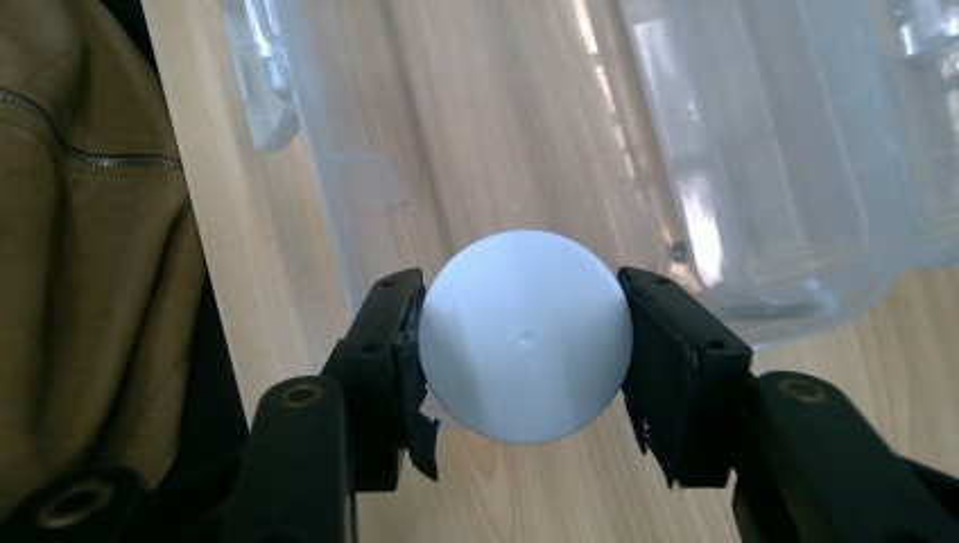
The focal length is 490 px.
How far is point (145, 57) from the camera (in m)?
0.329
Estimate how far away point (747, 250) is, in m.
0.267
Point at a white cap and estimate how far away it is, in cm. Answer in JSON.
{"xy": [523, 320], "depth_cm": 8.8}
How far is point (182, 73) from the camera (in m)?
0.266
